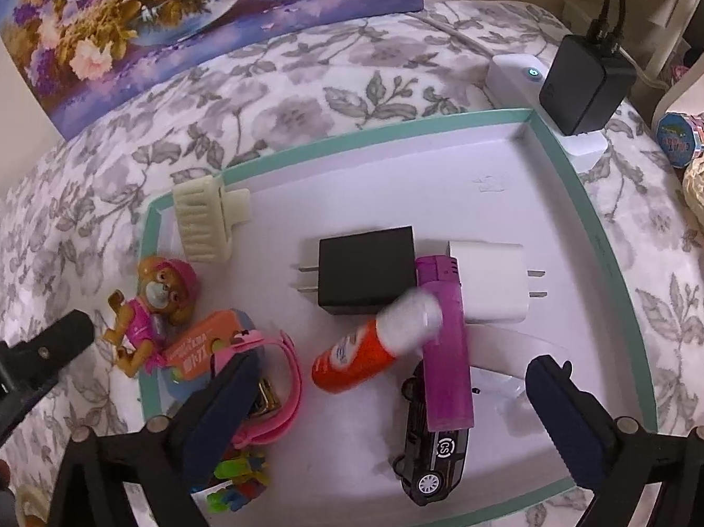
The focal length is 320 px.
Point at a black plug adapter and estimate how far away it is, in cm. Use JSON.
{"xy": [585, 85], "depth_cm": 14.7}
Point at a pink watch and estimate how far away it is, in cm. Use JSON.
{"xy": [254, 432], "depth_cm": 14.1}
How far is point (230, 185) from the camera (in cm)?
20.2
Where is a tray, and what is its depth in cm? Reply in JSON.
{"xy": [489, 175], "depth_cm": 21.0}
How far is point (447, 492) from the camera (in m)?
0.123
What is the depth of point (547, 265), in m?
0.185
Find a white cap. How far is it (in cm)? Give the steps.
Pixel: (411, 321)
Edges: (380, 342), (438, 301)
Size in pixels = √((438 - 380)² + (342 - 301)²) = 71 px
True size ≈ 2.8 cm
Distance from the camera = focal length · true size / size in pixels = 320 · 2.8 / 71 = 12.6 cm
